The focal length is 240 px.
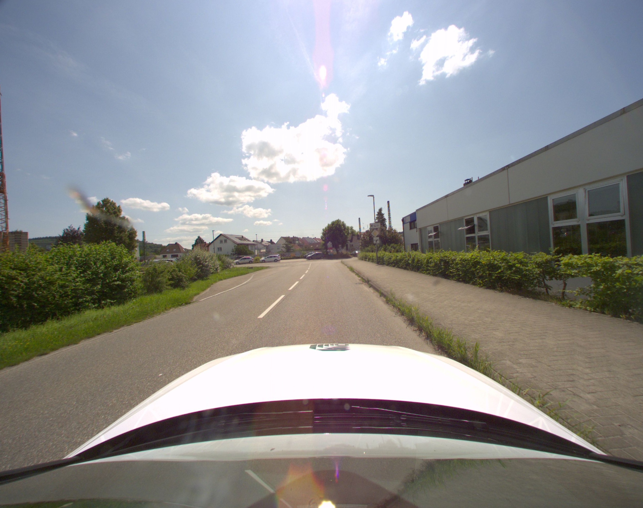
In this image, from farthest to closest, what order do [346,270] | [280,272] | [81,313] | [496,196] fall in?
[280,272]
[346,270]
[496,196]
[81,313]

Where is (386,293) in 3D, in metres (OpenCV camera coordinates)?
(1.93, 1.28, 7.71)

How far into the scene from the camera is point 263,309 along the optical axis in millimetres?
6623

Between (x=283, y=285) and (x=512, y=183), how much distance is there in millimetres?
10783

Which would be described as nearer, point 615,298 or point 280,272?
point 615,298

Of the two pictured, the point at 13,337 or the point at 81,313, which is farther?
the point at 81,313

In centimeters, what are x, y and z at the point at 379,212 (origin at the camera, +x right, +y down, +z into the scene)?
(938, -696, 4198)

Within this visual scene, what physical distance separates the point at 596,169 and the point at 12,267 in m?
15.8

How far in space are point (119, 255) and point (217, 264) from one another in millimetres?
17598

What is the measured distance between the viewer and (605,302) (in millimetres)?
4184

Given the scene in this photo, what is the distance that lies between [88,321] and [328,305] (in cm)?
724

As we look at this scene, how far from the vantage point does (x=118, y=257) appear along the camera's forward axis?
32.6ft

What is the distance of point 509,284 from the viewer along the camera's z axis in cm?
657

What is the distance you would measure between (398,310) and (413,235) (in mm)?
27196

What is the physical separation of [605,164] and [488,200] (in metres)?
4.60

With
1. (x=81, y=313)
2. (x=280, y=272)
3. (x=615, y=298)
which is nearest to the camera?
(x=615, y=298)

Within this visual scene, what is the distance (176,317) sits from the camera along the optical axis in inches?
274

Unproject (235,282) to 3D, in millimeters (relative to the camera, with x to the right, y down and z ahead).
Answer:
(-6276, 2038, 16742)

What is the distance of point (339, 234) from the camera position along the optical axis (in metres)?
55.1

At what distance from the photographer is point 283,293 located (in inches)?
375

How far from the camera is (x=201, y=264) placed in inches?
787

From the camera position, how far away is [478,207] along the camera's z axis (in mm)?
11569

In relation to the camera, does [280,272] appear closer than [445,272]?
No
